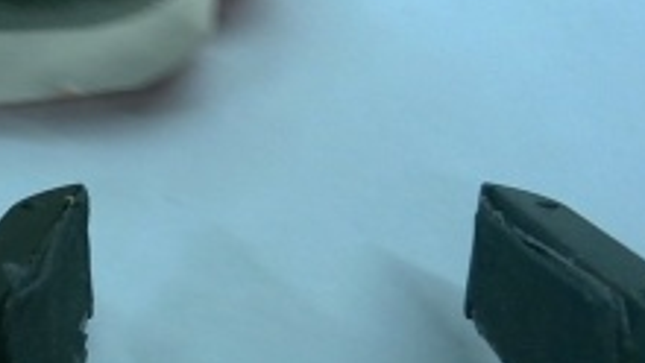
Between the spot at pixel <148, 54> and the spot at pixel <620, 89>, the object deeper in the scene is the spot at pixel <620, 89>.
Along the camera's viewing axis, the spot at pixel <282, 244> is 12.7 centimetres out.
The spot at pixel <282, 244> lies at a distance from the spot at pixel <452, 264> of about 3.3 centimetres.
